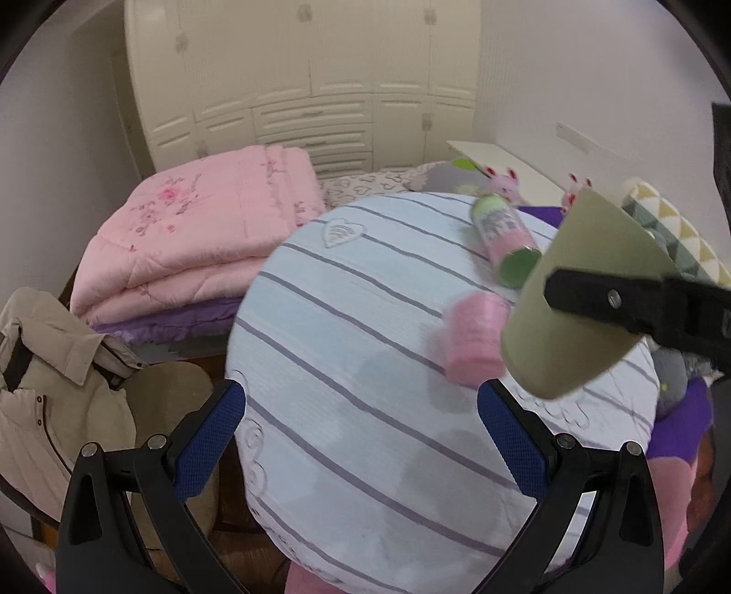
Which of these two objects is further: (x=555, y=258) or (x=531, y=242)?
(x=531, y=242)

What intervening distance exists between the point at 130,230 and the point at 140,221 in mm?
56

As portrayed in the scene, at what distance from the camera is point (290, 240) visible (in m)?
0.394

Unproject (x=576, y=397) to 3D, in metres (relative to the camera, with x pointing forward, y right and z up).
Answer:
(0.215, 0.224, -0.100)

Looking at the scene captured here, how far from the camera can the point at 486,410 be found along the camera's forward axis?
0.099m

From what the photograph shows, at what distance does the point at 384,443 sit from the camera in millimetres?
205

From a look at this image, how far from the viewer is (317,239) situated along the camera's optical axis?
1.269 ft

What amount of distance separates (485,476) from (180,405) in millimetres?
603

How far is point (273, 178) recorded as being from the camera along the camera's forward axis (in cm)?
101.6

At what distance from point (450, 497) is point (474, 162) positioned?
4.934ft

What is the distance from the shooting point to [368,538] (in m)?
0.151

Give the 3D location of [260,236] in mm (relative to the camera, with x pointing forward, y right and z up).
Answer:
(733, -274, 178)

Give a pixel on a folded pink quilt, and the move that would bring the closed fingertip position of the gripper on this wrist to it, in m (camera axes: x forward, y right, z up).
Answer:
(201, 238), offset (0.557, -0.441, 0.210)

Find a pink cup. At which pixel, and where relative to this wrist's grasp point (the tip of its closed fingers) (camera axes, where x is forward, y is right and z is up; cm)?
[475, 338], offset (8.4, 9.5, 0.4)

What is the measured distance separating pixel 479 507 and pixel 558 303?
0.561 ft

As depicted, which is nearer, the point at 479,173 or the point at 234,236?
the point at 234,236

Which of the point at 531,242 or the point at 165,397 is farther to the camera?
the point at 165,397

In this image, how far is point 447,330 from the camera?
0.236m

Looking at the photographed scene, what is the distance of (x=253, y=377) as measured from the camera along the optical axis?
0.248m

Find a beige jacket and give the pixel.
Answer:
(55, 379)
